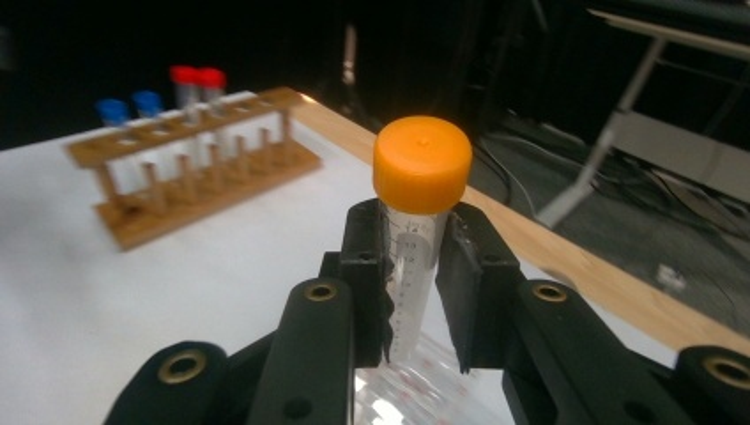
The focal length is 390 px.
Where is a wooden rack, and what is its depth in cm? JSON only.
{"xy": [142, 215], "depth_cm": 37.6}
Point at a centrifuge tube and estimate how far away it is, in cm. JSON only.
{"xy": [423, 146], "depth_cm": 7.3}
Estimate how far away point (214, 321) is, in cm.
31.2
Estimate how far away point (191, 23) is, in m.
1.12
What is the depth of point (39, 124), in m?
0.85
